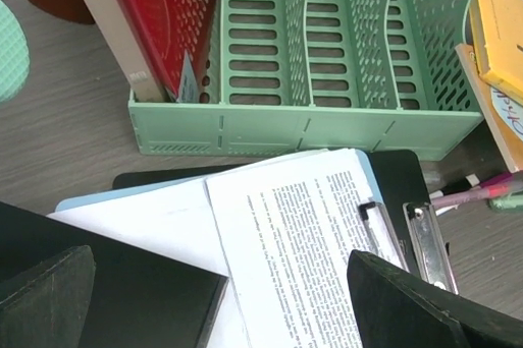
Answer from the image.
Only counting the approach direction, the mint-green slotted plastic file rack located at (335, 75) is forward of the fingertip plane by 35.9 cm.
